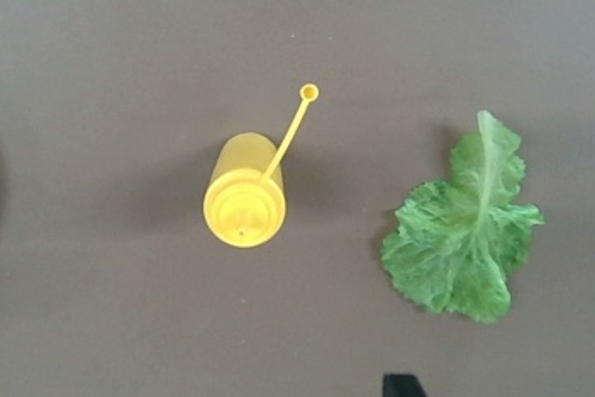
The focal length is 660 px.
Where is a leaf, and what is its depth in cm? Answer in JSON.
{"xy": [455, 248], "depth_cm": 50.9}
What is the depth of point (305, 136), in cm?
51.6
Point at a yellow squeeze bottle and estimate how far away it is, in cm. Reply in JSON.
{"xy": [243, 201], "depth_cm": 37.0}
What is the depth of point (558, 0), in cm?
49.2
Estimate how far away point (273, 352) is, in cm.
55.0
